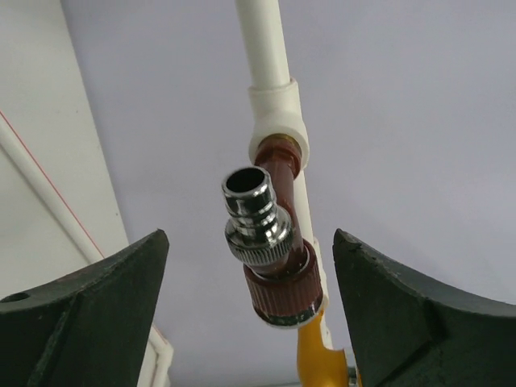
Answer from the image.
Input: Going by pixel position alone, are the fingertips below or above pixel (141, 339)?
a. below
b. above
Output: b
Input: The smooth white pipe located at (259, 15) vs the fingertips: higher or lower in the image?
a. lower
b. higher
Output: b
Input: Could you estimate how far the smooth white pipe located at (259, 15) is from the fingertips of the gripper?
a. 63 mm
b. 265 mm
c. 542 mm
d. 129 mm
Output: d
